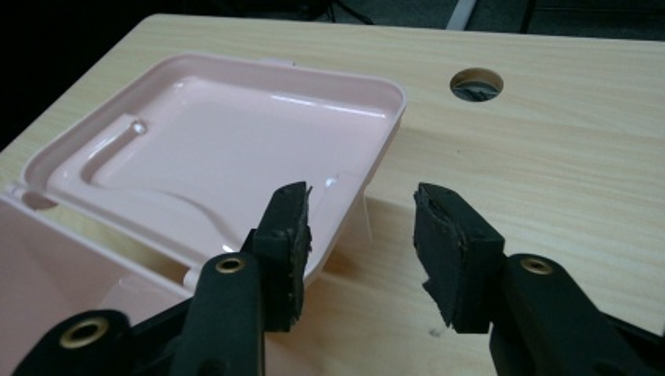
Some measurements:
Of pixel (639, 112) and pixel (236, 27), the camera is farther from pixel (236, 27).
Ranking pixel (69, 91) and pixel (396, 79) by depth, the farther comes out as pixel (69, 91).
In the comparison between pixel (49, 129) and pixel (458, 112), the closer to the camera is pixel (458, 112).
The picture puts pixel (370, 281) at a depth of 10 inches.
